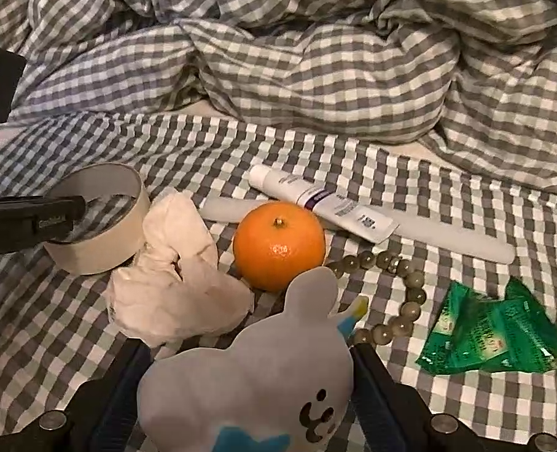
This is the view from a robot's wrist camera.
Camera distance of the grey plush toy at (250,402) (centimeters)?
About 8.2 cm

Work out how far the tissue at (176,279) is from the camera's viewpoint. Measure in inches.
About 8.3 in

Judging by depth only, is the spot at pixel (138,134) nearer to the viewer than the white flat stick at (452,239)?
No

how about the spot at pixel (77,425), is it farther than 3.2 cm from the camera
Yes

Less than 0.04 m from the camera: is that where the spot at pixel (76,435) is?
No

